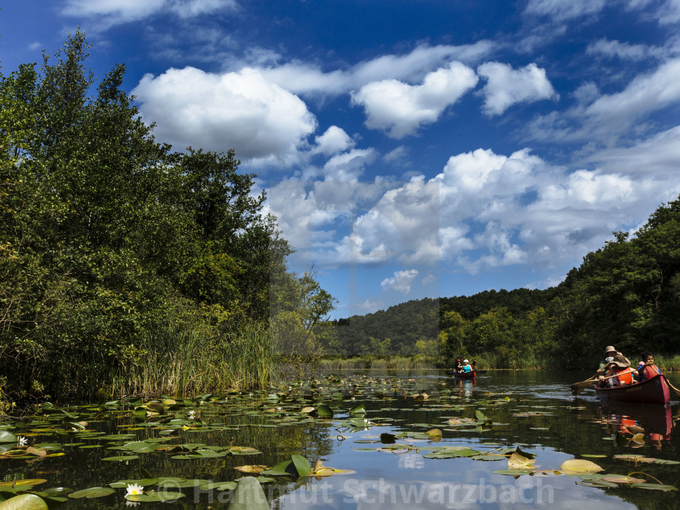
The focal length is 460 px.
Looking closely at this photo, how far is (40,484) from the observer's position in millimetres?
3674

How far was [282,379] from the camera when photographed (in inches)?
608

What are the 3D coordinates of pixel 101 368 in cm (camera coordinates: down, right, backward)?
(281, -590, -1148)

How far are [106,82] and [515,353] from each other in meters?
50.1

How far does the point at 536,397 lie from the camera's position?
39.8ft

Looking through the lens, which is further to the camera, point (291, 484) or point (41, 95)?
point (41, 95)

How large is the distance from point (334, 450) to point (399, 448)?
2.36 feet

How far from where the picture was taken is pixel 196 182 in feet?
95.4

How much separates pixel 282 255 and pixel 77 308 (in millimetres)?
18698

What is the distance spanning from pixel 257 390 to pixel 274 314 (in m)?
11.6

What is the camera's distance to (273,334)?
15262mm

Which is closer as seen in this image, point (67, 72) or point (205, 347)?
point (205, 347)

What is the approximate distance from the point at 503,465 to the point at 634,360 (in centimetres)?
4221

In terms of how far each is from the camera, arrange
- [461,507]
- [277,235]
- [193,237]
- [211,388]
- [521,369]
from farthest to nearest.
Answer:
[521,369] > [277,235] > [193,237] > [211,388] > [461,507]

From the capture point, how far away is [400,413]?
8.12 m

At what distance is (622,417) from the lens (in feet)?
26.3

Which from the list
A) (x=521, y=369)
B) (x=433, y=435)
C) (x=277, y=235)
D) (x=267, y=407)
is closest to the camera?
(x=433, y=435)

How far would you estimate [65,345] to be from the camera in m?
9.74

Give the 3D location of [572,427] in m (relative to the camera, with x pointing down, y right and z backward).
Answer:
(2.56, 3.45, -6.64)

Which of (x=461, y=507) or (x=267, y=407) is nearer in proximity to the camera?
(x=461, y=507)

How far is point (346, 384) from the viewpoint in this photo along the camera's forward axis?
15.9 m

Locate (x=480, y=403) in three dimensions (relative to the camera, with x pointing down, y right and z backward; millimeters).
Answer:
(3260, 3075, -9879)

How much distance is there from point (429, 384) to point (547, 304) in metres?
63.8
